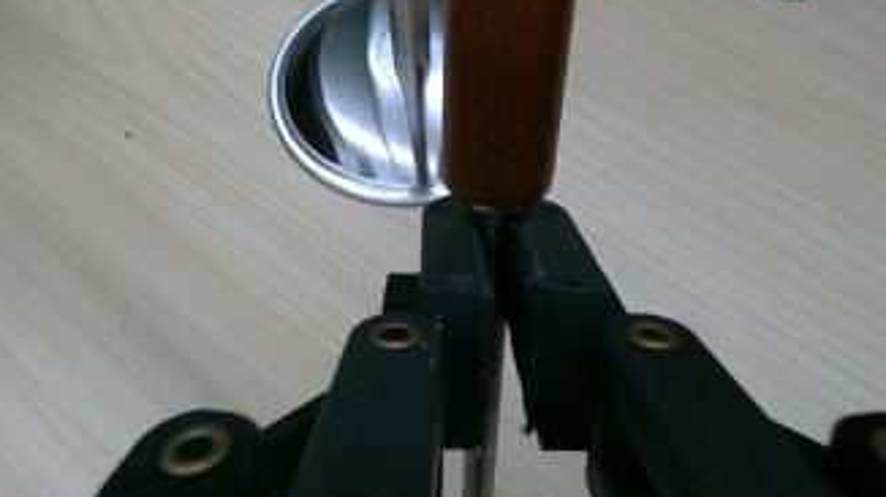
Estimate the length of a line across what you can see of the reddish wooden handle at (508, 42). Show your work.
Physical span ≈ 1.7 cm
Edges: (447, 41), (570, 44)
Apparent span = √((570 - 447)² + (44 - 41)²) = 123 px
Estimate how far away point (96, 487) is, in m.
0.224
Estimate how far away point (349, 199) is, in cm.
27.7
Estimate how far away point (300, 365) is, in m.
0.243
